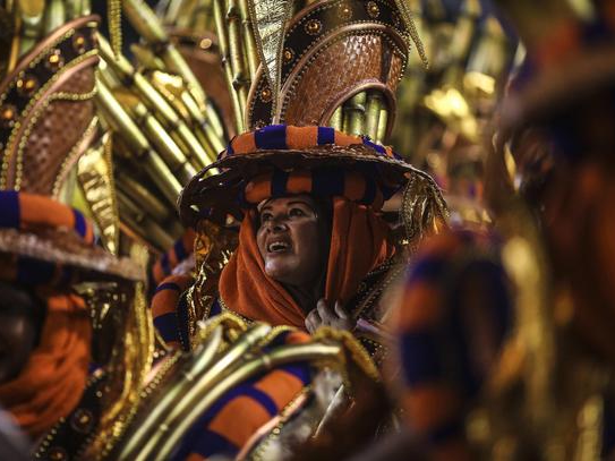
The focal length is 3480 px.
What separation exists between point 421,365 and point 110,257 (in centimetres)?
178

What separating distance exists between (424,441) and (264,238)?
444cm

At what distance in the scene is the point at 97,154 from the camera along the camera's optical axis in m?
8.52

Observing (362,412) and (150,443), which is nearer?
(362,412)

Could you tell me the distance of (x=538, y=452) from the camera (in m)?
3.36

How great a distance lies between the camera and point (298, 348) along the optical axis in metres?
5.41

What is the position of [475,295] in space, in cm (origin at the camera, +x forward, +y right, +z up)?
(351, 17, -7)

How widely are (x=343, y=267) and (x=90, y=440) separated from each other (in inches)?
106

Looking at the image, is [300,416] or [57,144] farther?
[57,144]

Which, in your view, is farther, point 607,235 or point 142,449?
point 142,449

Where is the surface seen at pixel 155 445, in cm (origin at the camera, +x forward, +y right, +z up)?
(509, -22, -32)

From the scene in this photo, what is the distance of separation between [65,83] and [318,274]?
119 centimetres

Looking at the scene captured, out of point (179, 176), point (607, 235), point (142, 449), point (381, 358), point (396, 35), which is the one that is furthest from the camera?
point (179, 176)

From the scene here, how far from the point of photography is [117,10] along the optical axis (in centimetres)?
822

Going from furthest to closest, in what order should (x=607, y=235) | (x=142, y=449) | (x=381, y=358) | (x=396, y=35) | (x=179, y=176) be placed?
(x=179, y=176), (x=396, y=35), (x=381, y=358), (x=142, y=449), (x=607, y=235)

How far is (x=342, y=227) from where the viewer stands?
7.91 meters

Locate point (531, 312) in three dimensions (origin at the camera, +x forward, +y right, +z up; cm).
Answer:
(335, 22, -8)

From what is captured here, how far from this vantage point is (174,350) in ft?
17.8

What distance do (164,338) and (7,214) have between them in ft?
10.0

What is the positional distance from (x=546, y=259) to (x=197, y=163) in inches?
255

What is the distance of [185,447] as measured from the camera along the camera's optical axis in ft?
16.8

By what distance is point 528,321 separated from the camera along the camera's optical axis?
11.0 ft

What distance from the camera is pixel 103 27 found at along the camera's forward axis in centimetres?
1094
